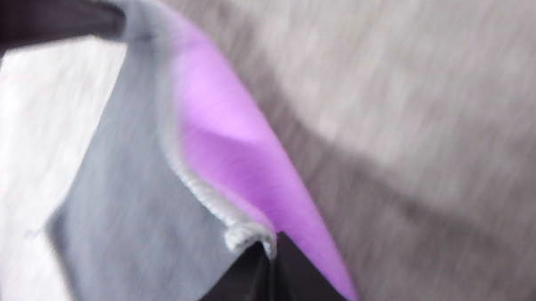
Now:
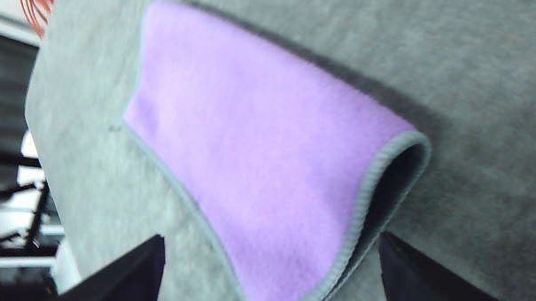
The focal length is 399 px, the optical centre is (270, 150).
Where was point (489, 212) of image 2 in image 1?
out of view
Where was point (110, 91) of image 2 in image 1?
[42, 176]
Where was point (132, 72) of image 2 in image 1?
[60, 165]
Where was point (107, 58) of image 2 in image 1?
[43, 136]
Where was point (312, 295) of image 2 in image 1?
out of view
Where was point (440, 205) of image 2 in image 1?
out of view
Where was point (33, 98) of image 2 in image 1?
out of view
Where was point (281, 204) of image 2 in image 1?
out of view
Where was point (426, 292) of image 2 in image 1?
on the gripper
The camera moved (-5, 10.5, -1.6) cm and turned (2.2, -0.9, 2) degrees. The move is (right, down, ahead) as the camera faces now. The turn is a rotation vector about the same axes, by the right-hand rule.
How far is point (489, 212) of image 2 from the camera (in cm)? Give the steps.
Match in image 1: out of view, so can't triangulate
Depth by eye ≈ 13.3 cm
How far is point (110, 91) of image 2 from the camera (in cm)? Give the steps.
Match in image 1: (42, 176)
Lens distortion: small
With the camera's turn undone = (42, 176) rotated by (-2.2, 0.9, -2) degrees = (51, 199)
Disparity in y = 199 - 91 = 108 px
Pixels from centre = 199 - 150 = 49 px
Depth = (focal length × move down - pixels from centre × move ahead) / disparity = (399 × 10.5 - 49 × (-1.6)) / 108 = (4189.5 - (-78.4)) / 108 = 4267.9 / 108 = 39.5 cm
